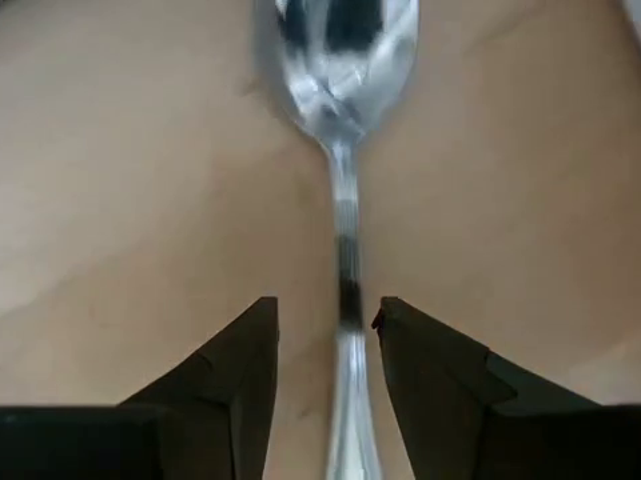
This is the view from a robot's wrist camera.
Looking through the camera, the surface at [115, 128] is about 10.6 cm away.
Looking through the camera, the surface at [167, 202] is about 11.0 cm away.
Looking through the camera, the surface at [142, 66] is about 10.5 cm away.
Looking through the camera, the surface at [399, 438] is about 12.6 cm away.
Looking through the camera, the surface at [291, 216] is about 11.5 cm away.
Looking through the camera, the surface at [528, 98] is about 12.1 cm away.
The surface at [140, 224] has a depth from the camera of 10.9 cm.
